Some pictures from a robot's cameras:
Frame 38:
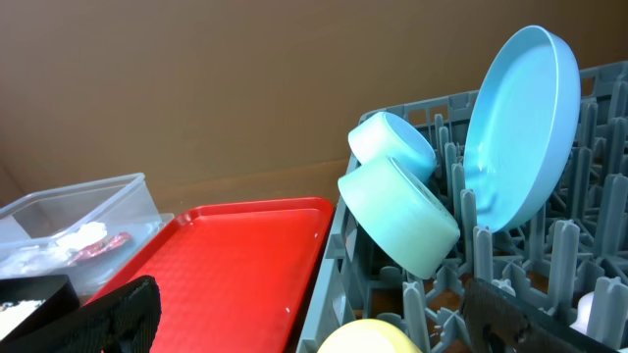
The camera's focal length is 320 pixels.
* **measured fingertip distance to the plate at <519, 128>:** 12.0 inches.
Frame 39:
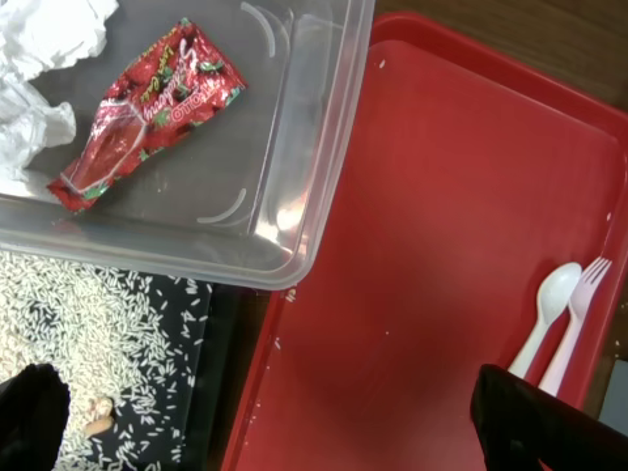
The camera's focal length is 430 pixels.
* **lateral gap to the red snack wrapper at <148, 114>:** Left: 2.9 inches.
